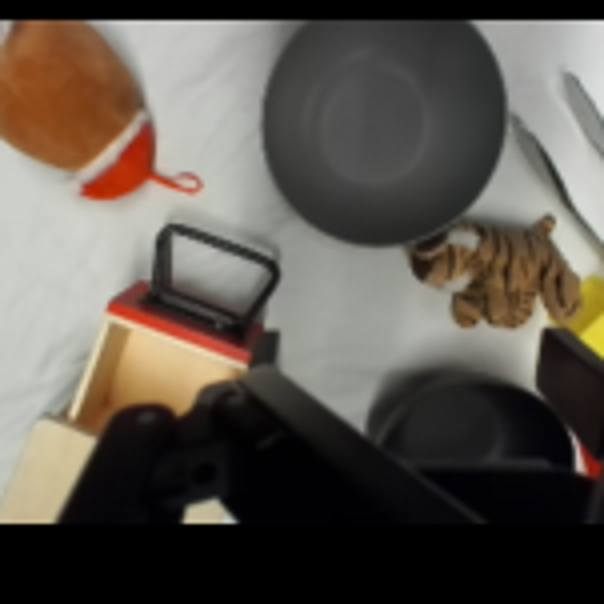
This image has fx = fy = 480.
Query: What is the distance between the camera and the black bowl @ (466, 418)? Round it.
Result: Approximately 19 inches.
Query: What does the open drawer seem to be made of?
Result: Light wood, with a red front
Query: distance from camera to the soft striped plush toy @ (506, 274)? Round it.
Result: Approximately 15 inches.
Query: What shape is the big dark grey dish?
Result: Round
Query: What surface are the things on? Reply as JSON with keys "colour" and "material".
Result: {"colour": "white", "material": "cloth"}
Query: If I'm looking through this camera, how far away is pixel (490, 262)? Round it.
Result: Approximately 15 inches.
